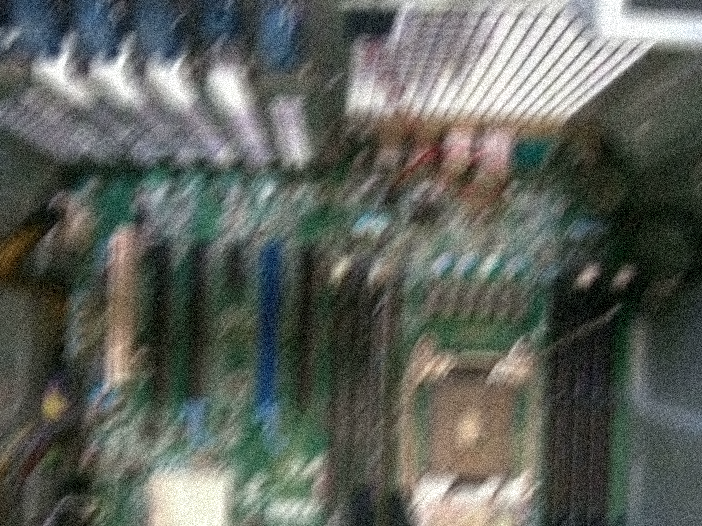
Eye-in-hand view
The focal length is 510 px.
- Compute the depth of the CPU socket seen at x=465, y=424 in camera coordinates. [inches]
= 11.4
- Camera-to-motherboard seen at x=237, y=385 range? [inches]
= 11.3
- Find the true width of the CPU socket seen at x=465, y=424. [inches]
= 3.0
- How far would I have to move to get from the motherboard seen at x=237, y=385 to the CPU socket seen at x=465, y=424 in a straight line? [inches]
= 5.2
